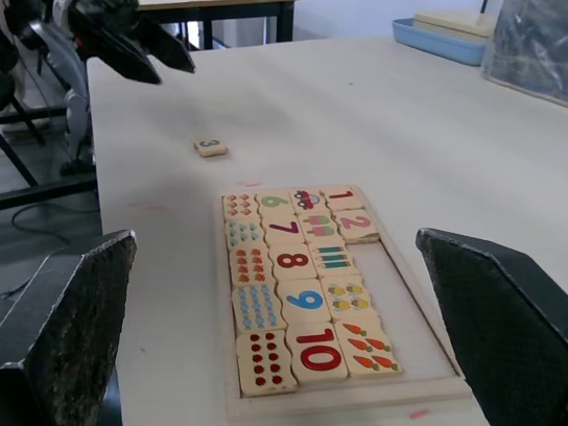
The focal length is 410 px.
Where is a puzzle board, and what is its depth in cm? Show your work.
Position in the image: (313, 276)
Opposite edges: (219, 305), (420, 290)
Size in pixels = sqrt((420 - 219)^2 + (305 - 290)^2) = 202 px
True size: about 12.7 cm
Distance from the camera = focal length * true size / size in pixels = 410 * 12.7 / 202 = 25.8 cm
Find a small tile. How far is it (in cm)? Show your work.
Position in the image: (304, 303)
Opposite edges: (282, 303), (323, 300)
Size in pixels = sqrt((323 - 282)^2 + (303 - 300)^2) = 41 px
True size: about 2.5 cm
Distance from the camera = focal length * true size / size in pixels = 410 * 2.5 / 41 = 25.0 cm
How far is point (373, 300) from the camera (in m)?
0.250
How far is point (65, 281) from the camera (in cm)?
6.7
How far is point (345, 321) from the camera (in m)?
0.234
